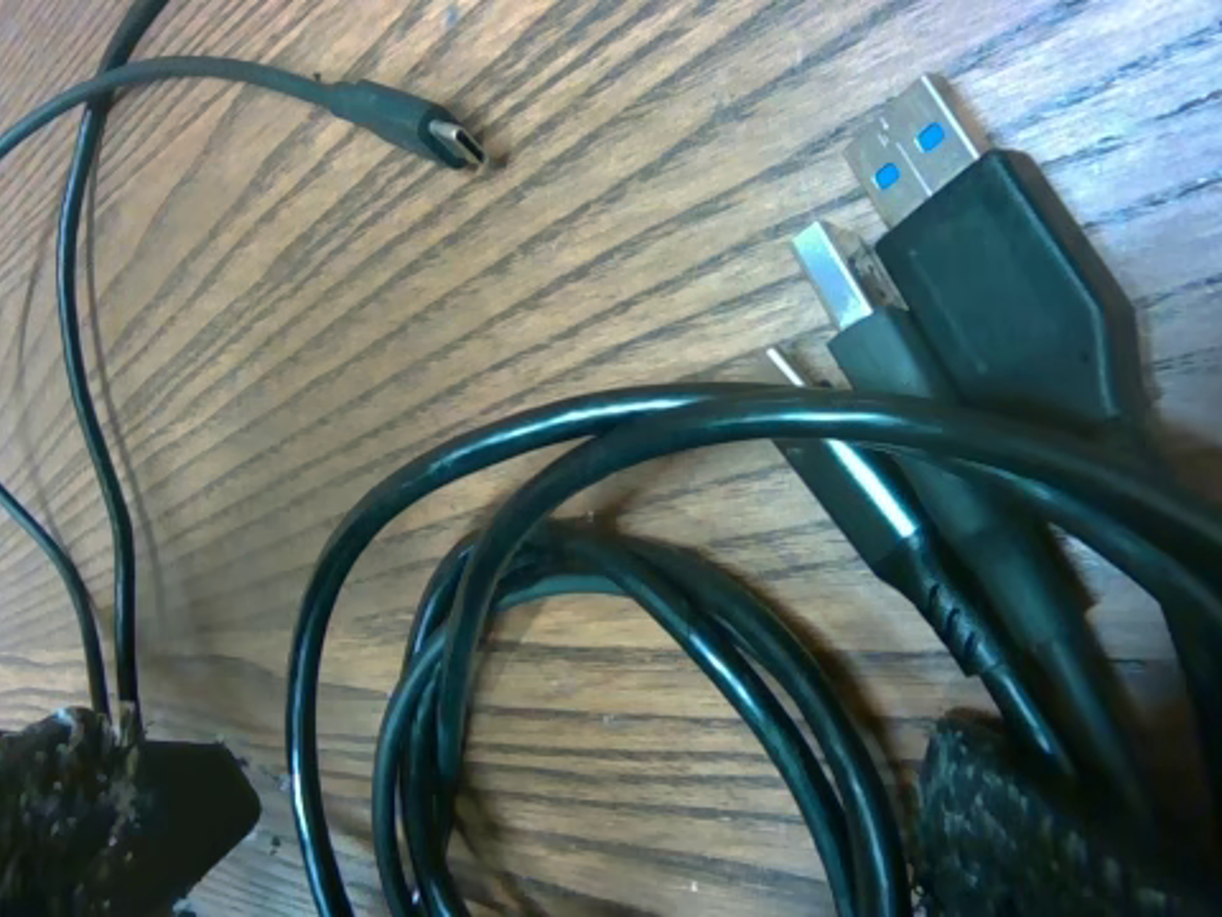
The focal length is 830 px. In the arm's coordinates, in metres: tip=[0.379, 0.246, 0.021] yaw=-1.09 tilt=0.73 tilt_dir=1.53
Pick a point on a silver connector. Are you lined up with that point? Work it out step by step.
Silver connector: at (922, 141)
Where the gripper would land if lowered vertically: (670, 675)
Error right in the image: about 0.031 m
Error up in the image: about 0.071 m
Image right, in the arm's axes = (cos(yaw), sin(yaw)) = (cos(-1.09), sin(-1.09)) = (0.462, -0.887)
Image up, in the arm's axes = (-sin(yaw), cos(yaw)) = (0.887, 0.462)
Move = error right * image right + error up * image up = 0.031 * (0.462, -0.887) + 0.071 * (0.887, 0.462) = (0.077, 0.005) m
Target = tip + move = (0.379, 0.246) + (0.077, 0.005) = (0.456, 0.251) m
Length of the move = sqrt(0.077^2 + 0.005^2) = 0.077 m
Lined up (within 0.02 m)? 0.077 >= 0.02, so no
